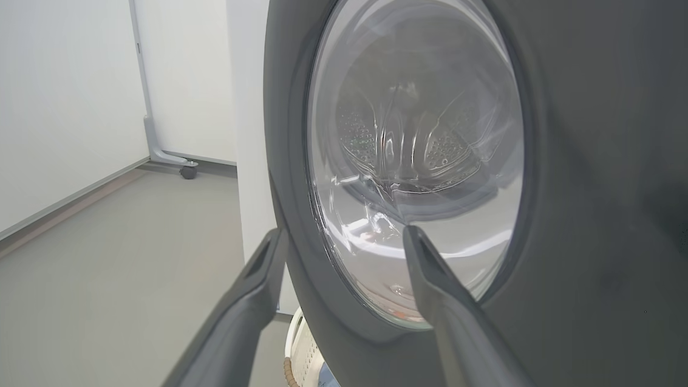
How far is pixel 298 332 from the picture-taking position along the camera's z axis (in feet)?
1.559

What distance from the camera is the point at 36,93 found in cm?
73.1

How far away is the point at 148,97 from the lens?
111.1 cm

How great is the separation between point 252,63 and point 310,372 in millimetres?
521

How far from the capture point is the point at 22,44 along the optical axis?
26.67 inches

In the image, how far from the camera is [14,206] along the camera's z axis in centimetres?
70.9

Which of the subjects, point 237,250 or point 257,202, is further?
point 237,250

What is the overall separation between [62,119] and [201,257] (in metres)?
0.563

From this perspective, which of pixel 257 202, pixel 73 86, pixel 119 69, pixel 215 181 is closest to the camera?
pixel 257 202

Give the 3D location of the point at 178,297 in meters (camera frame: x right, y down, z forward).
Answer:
(-0.378, 0.241, 0.667)

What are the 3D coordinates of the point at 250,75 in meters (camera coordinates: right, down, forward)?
(-0.132, -0.167, 0.427)

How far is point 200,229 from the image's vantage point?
902mm

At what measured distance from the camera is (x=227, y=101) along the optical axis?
1073 mm

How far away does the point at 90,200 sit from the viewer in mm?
954

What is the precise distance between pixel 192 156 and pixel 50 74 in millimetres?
500

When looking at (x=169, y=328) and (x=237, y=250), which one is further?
(x=237, y=250)

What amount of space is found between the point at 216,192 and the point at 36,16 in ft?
2.208

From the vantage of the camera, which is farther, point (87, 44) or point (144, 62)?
point (144, 62)

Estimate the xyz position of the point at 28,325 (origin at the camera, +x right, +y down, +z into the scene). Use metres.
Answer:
(-0.637, 0.266, 0.553)

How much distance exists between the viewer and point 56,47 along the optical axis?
76.1 cm

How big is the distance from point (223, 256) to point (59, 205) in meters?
0.513

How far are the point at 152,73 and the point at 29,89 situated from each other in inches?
16.17

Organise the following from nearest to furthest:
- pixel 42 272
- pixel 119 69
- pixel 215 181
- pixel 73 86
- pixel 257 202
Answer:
pixel 257 202 → pixel 42 272 → pixel 73 86 → pixel 119 69 → pixel 215 181
